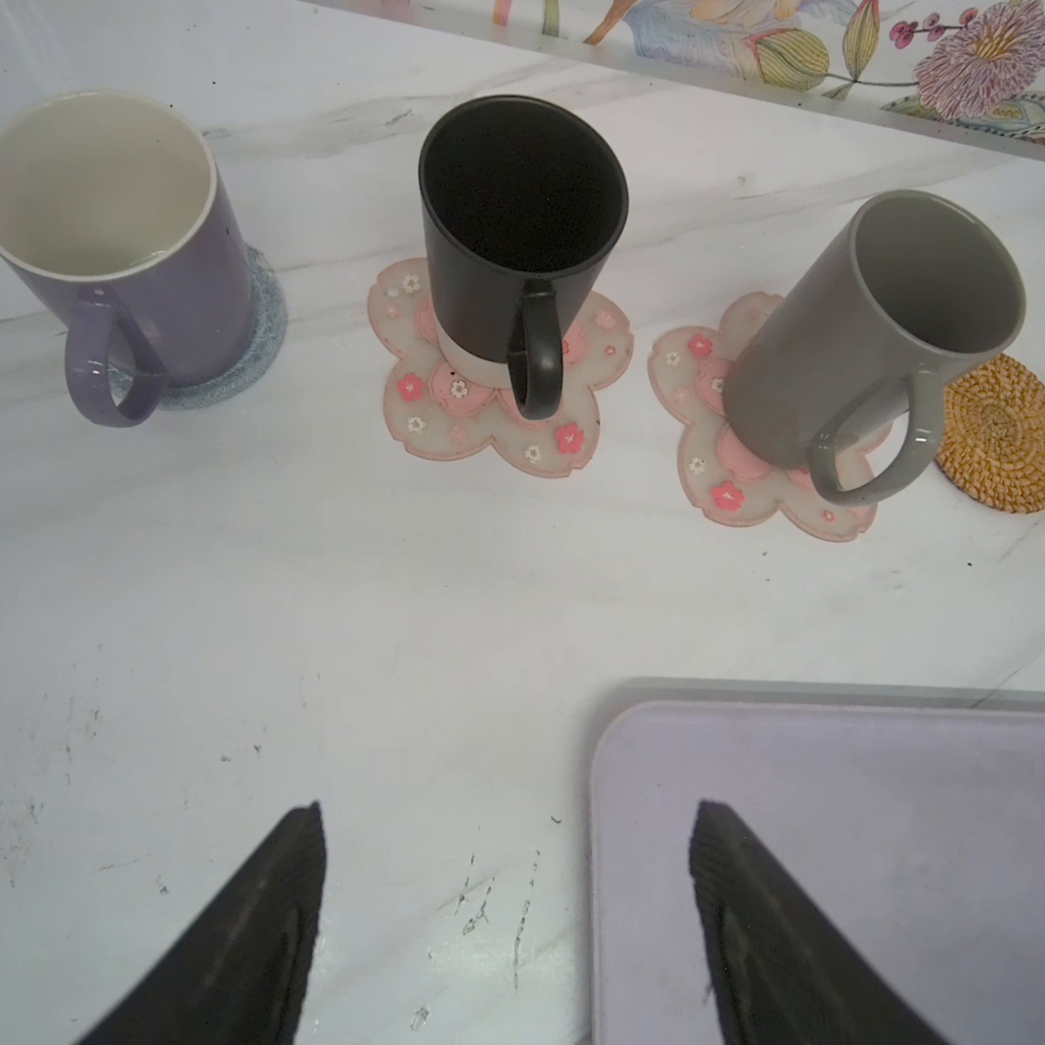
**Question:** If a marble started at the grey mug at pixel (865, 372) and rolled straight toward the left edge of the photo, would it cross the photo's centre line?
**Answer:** yes

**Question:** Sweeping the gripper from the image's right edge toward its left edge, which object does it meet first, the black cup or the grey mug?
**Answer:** the grey mug

